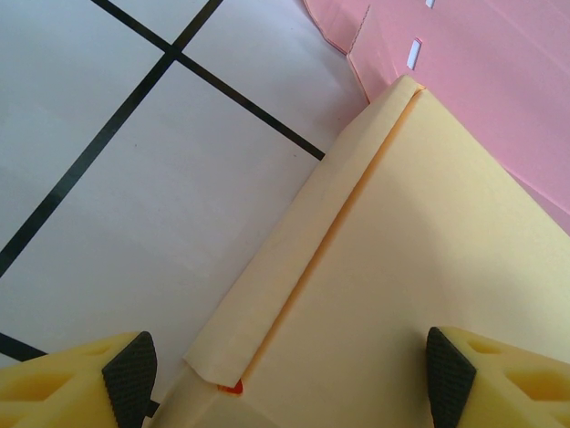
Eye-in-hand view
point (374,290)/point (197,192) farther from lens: point (197,192)
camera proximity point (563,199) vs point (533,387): point (533,387)
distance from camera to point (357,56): 15.0cm
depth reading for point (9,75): 10.0cm
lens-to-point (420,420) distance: 9.1cm
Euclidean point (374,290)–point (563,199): 16.2cm
